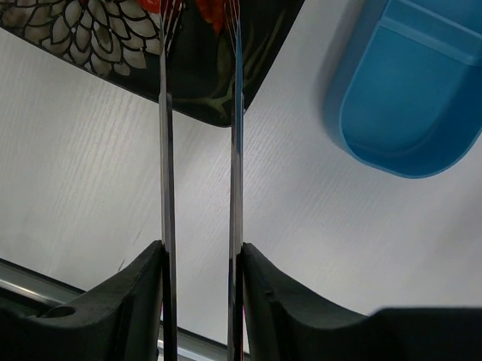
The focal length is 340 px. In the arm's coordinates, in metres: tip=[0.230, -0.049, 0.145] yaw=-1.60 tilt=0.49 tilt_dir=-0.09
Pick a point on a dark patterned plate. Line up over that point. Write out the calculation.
Dark patterned plate: at (107, 38)
Where the gripper would land: (201, 171)
Gap right in the picture ≈ -0.065 m
Gap up in the picture ≈ 0.098 m
Picture right, in the arm's axes = (cos(yaw), sin(yaw)) = (cos(-1.60), sin(-1.60)) = (-0.029, -1.000)
Picture up, in the arm's axes = (-sin(yaw), cos(yaw)) = (1.000, -0.029)
Move = gap right × picture right + gap up × picture up = -0.065 × (-0.029, -1.000) + 0.098 × (1.000, -0.029) = (0.100, 0.062) m
Target = tip + move = (0.230, -0.049) + (0.100, 0.062) = (0.330, 0.013) m
Length of the move = √(0.100² + 0.062²) = 0.118 m
Already lined up (within 0.02 m)? 0.118 ≥ 0.02, so no
